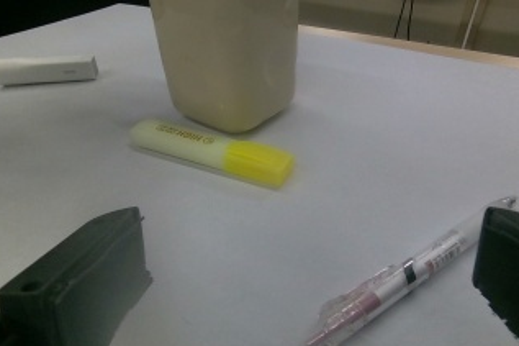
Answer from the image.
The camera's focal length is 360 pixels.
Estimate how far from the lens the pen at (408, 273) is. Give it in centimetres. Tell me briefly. From where the picture was taken, the pen at (408, 273) is about 15.8 cm away.
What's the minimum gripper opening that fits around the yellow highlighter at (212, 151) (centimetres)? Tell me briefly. The real-world width of the yellow highlighter at (212, 151) is close to 2.3 cm.
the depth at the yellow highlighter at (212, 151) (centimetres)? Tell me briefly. From the lens, the yellow highlighter at (212, 151) is about 22.9 cm away.
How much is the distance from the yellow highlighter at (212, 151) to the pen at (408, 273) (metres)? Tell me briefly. Between the yellow highlighter at (212, 151) and the pen at (408, 273), the distance is 0.137 m.
